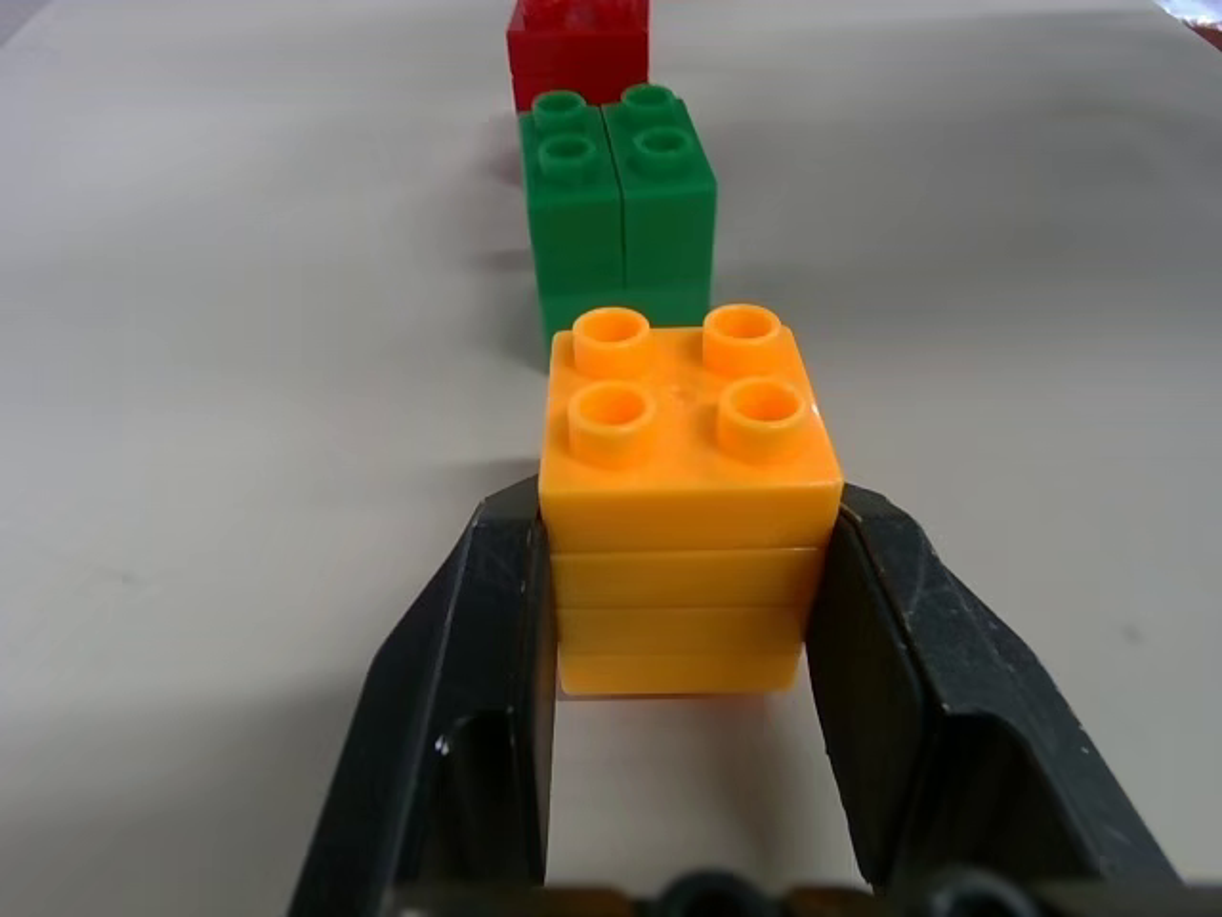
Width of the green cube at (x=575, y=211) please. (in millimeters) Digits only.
14
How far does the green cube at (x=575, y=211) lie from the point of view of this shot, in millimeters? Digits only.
119
